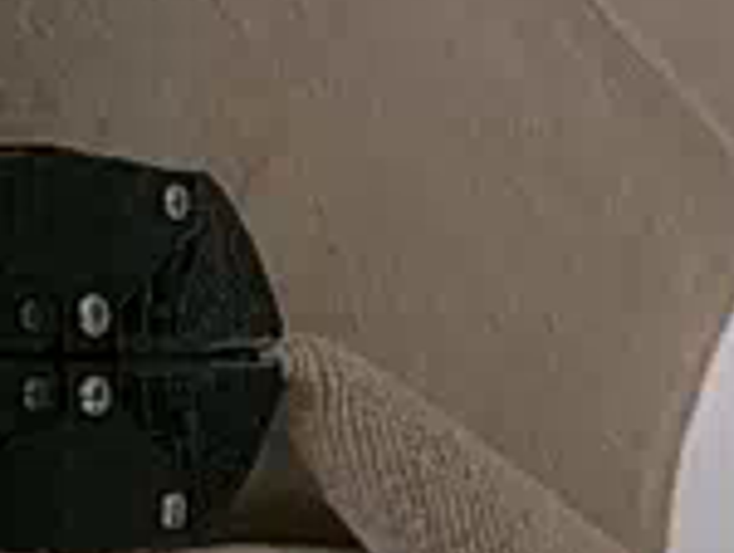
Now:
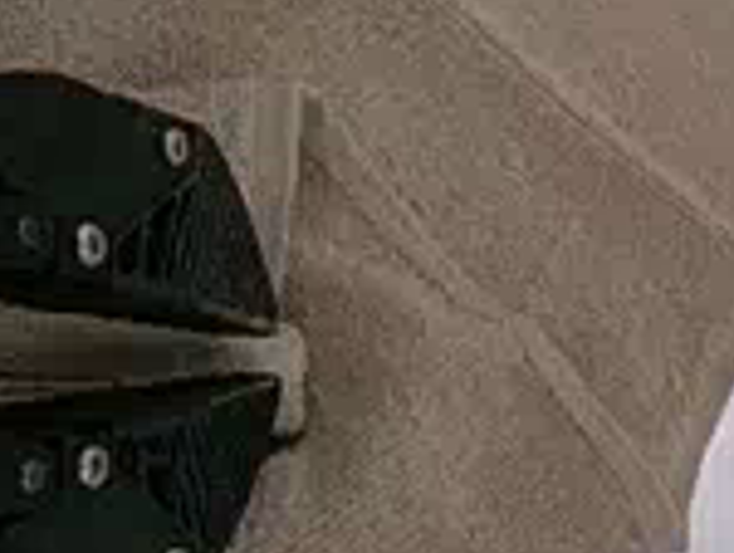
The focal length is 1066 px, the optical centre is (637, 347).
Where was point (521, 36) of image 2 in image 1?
out of view
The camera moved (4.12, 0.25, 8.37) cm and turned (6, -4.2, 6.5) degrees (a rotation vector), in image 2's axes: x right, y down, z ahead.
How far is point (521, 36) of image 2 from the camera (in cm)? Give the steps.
In image 1: out of view, so can't triangulate
Depth ~ 30.5 cm
